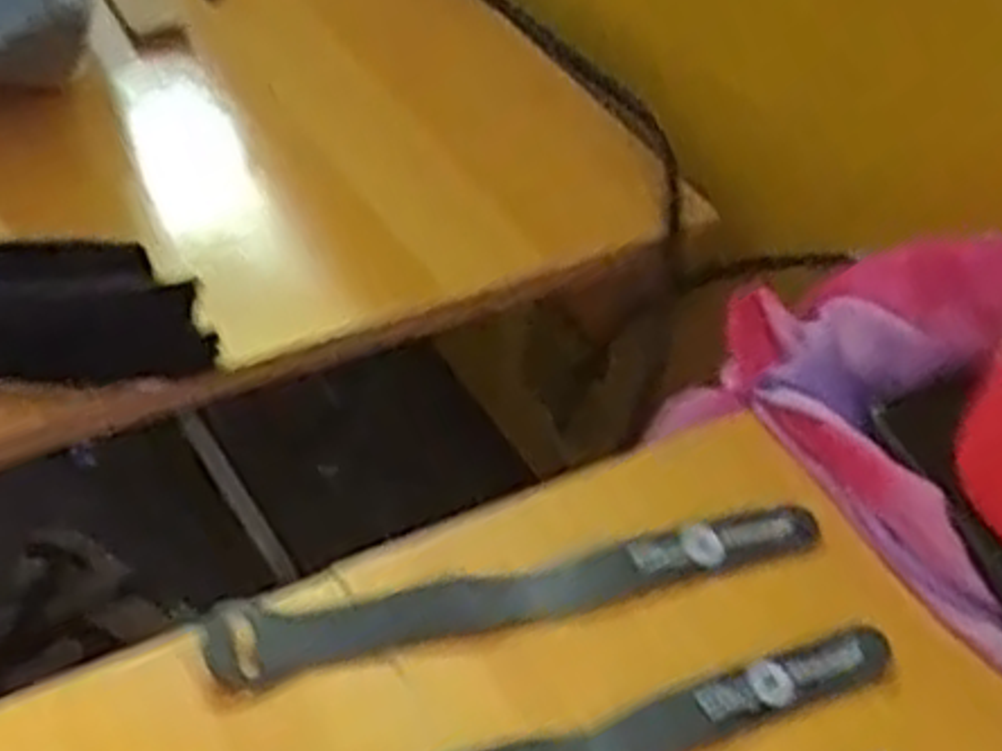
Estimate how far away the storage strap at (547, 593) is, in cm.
44.0
